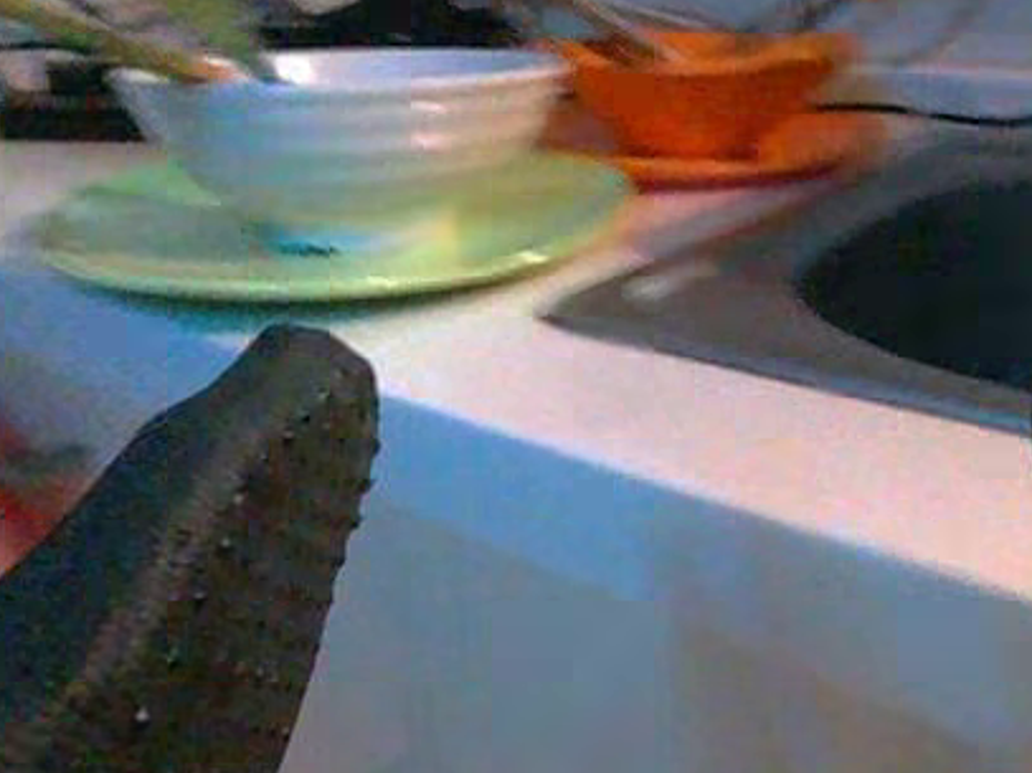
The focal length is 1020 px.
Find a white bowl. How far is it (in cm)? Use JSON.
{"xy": [335, 158], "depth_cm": 32.8}
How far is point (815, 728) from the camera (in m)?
0.225
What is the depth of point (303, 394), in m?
0.081
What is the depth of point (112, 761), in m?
0.056
